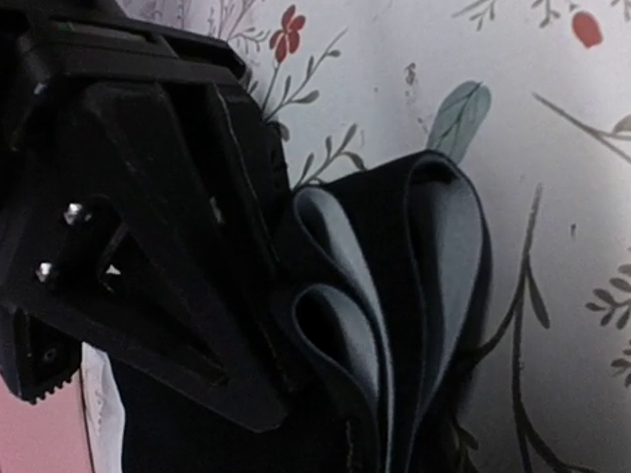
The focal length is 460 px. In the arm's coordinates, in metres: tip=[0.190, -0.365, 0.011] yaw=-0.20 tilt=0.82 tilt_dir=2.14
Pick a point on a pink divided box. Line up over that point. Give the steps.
Pink divided box: at (38, 441)
Where the gripper would land: (406, 427)
Offset right in the image ≈ -0.294 m
Offset up in the image ≈ -0.102 m
Image right, in the arm's axes = (cos(yaw), sin(yaw)) = (cos(-0.20), sin(-0.20)) = (0.980, -0.199)
Image up, in the arm's axes = (-sin(yaw), cos(yaw)) = (0.199, 0.980)
Move = offset right × image right + offset up × image up = -0.294 × (0.980, -0.199) + (-0.102) × (0.199, 0.980) = (-0.308, -0.041) m
Target = tip + move = (0.190, -0.365) + (-0.308, -0.041) = (-0.118, -0.406) m
Length of the move = √((-0.308)² + (-0.041)²) = 0.311 m
Already lined up (within 0.02 m)? 0.311 ≥ 0.02, so no
